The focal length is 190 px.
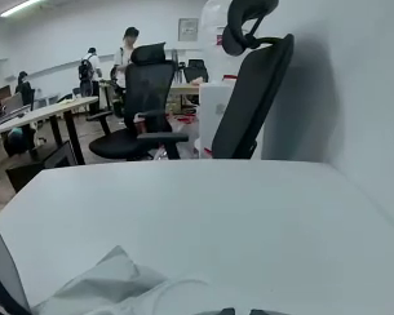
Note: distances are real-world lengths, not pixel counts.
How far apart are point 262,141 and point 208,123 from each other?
481 millimetres

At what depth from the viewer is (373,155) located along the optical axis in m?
0.253

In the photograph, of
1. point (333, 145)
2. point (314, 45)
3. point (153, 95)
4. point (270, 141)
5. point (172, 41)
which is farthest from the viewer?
point (172, 41)

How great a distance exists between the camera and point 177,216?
0.233 m

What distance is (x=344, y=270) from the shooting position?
13.6cm

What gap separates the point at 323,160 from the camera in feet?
1.362

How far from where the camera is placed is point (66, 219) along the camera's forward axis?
23.8 cm

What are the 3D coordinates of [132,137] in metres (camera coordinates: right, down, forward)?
(-0.555, -0.183, 1.756)

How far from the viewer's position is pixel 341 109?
13.93 inches

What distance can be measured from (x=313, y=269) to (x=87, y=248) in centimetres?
24.1

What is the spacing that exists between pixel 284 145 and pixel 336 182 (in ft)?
1.231

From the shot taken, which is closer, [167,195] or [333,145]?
[167,195]

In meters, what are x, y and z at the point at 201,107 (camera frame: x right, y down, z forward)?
(0.028, -0.314, 1.284)

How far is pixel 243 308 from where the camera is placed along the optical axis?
119 mm

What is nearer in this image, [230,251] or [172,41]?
[230,251]

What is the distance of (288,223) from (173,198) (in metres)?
0.158

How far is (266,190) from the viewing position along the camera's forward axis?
279 millimetres
